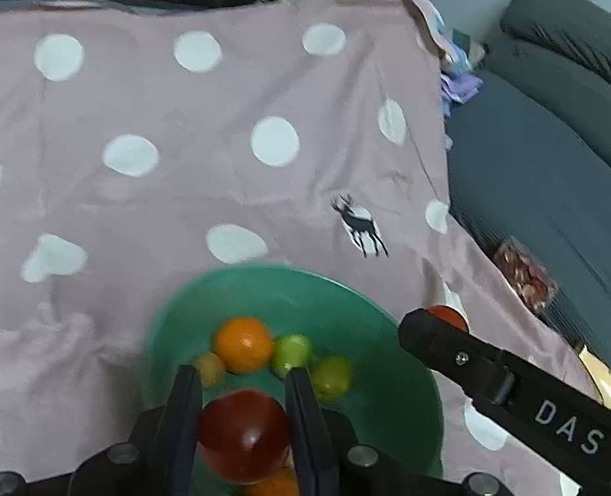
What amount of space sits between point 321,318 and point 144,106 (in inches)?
14.29

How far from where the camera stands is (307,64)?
0.565 m

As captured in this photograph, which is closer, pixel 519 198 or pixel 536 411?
pixel 536 411

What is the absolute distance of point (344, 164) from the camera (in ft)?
1.871

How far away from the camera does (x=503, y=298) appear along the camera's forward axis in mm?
591

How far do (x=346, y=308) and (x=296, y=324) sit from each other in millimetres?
44

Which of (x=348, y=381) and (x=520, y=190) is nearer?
(x=348, y=381)

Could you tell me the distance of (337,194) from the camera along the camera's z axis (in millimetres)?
567

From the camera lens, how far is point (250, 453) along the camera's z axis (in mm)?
98

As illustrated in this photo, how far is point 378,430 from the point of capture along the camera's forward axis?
0.972ft

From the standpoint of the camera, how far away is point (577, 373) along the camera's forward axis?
0.516 meters

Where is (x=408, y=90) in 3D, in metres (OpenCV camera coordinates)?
(0.170, -0.252, 0.599)

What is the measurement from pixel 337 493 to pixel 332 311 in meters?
0.265

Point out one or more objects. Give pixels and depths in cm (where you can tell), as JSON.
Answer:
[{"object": "pink polka-dot cloth", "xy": [90, 216], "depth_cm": 37.2}, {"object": "red tomato", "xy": [243, 436], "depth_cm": 9.9}, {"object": "grey sofa", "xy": [595, 192]}, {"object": "green bowl", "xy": [403, 375], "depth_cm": 29.8}]

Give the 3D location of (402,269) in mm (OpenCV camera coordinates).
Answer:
(135, 28, 547)

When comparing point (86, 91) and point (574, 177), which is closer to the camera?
point (86, 91)

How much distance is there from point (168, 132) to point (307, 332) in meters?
0.323

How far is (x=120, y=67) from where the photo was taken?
1.514 feet
